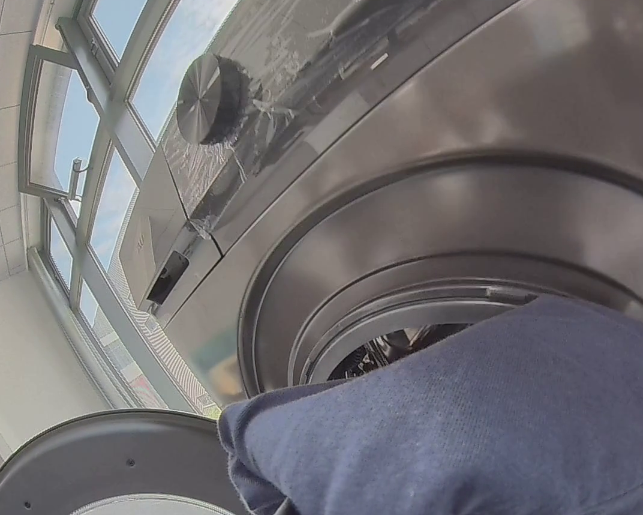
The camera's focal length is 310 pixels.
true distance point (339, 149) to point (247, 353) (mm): 211
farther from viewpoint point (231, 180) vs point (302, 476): point (231, 180)
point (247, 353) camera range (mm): 290
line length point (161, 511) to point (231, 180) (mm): 311
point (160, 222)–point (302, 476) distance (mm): 271
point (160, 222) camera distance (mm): 273
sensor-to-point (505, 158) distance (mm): 128
